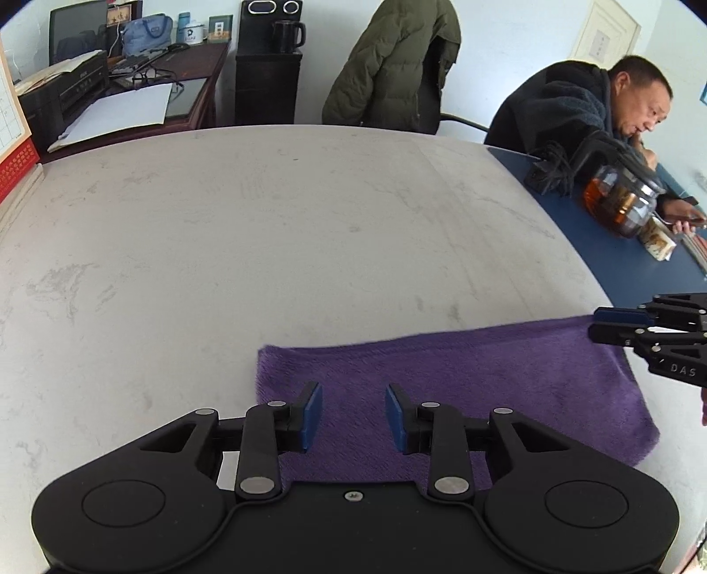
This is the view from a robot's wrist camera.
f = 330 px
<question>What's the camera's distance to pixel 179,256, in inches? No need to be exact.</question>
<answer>It's 10 in away.</answer>
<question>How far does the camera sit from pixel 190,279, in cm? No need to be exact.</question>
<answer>Depth: 23 cm.</answer>
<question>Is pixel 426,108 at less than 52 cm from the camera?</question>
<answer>no</answer>
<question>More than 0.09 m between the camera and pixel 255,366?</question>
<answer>yes</answer>
